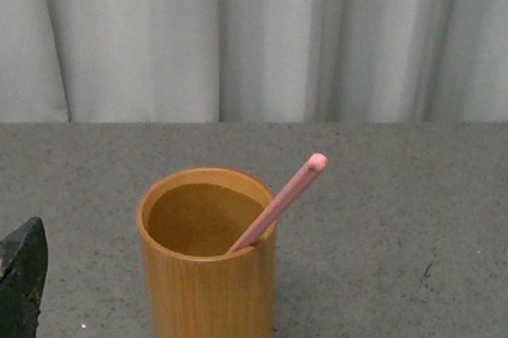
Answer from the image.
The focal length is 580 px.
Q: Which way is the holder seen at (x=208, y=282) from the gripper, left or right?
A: The answer is left.
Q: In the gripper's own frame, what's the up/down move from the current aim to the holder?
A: 0.174 meters down.
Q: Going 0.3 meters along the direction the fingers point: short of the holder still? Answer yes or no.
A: no
